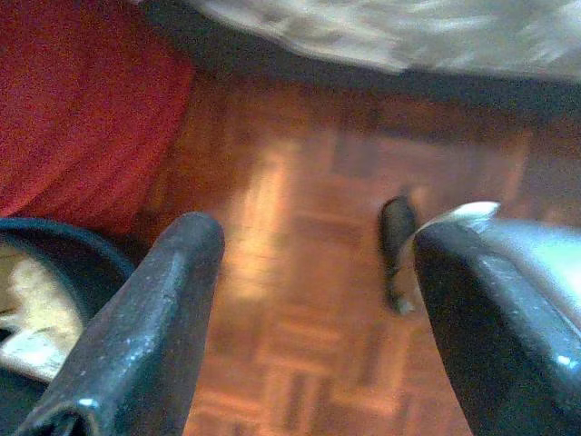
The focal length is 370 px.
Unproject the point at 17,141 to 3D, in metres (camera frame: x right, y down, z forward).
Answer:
(-0.286, -0.080, 0.374)

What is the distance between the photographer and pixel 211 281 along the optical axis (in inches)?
3.42

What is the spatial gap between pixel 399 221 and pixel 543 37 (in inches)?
13.52

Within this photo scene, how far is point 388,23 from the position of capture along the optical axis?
334mm

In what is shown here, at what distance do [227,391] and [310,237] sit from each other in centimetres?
34.8

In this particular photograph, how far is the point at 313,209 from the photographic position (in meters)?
0.656

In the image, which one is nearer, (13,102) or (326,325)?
(13,102)

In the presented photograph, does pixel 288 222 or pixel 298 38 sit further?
pixel 288 222

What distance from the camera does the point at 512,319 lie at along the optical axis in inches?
2.38

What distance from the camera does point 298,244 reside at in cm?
66.3

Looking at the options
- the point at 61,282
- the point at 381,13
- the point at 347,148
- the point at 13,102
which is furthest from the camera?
the point at 347,148

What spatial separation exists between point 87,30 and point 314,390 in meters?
0.665

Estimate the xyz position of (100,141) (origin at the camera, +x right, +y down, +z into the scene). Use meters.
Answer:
(-0.258, -0.103, 0.486)

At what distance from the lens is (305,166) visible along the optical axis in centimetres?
65.1

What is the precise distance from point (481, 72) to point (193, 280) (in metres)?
0.449

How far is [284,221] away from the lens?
66.3 cm

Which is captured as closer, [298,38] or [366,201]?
[298,38]

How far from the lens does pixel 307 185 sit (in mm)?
654

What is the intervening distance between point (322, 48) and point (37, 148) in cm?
33.8

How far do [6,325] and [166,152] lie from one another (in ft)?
1.209

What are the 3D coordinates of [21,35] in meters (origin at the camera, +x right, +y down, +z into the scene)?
(-0.256, -0.173, 0.341)

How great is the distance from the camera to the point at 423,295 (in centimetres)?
9.7

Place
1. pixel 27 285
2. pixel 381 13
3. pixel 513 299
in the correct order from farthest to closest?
pixel 27 285, pixel 381 13, pixel 513 299
